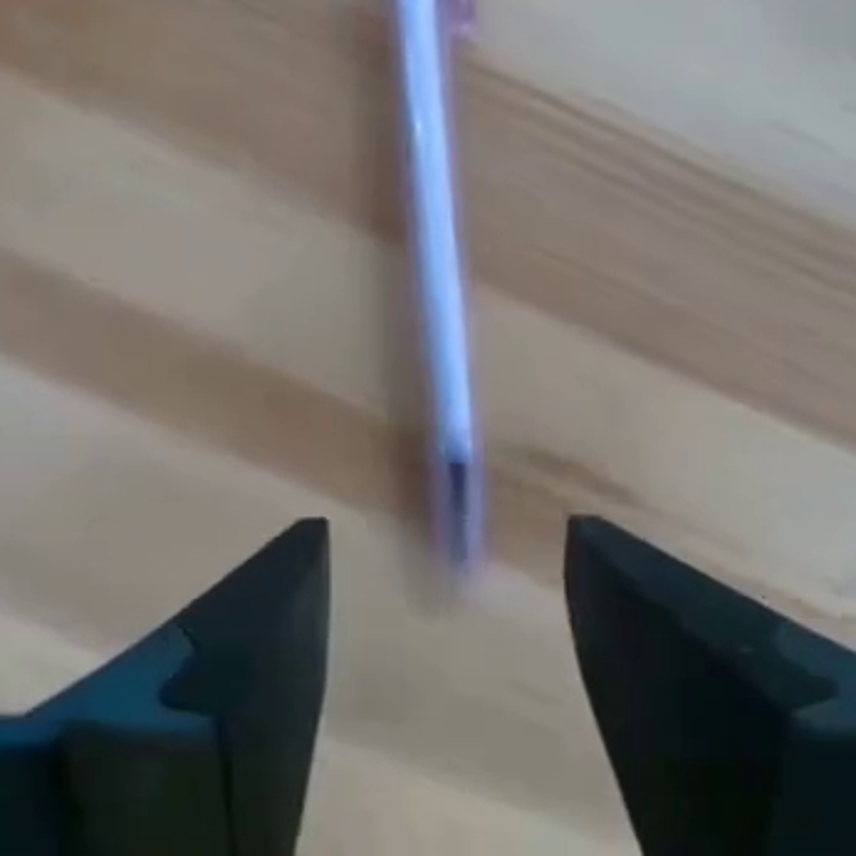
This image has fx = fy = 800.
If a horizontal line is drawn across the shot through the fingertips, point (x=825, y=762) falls below it.
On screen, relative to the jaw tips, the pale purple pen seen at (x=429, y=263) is higher.
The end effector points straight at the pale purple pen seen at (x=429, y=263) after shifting 0.2 centimetres to the left and 3.1 centimetres up.
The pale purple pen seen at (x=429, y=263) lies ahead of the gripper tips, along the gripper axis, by 4.5 centimetres.
